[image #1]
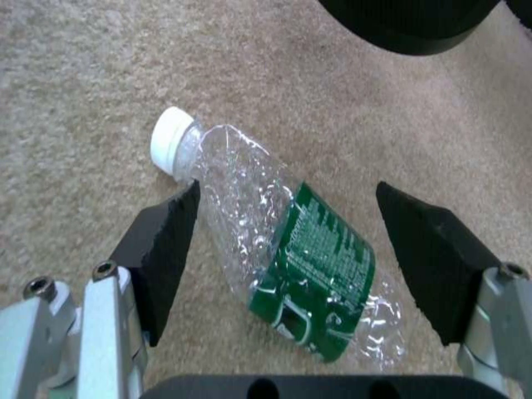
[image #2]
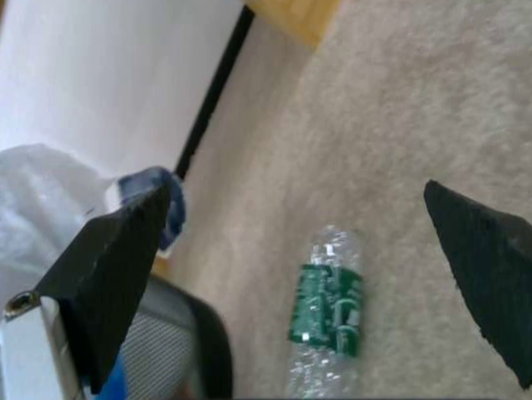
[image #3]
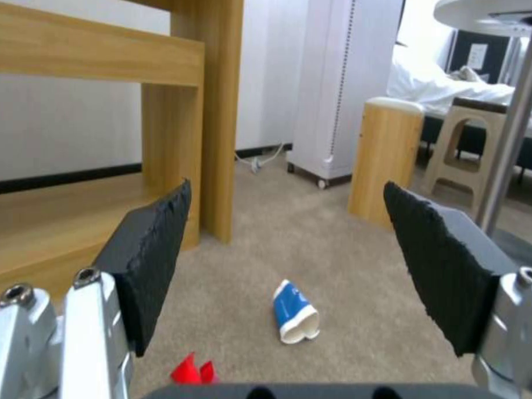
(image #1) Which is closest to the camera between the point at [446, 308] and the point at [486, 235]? the point at [446, 308]
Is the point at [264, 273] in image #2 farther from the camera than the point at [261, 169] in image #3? nope
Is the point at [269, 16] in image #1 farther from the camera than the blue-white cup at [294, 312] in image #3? nope
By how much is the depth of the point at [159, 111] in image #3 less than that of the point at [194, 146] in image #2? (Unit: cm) 22.4 centimeters
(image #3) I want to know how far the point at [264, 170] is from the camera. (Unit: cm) 165.0 centimeters
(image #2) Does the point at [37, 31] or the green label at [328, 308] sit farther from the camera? the point at [37, 31]
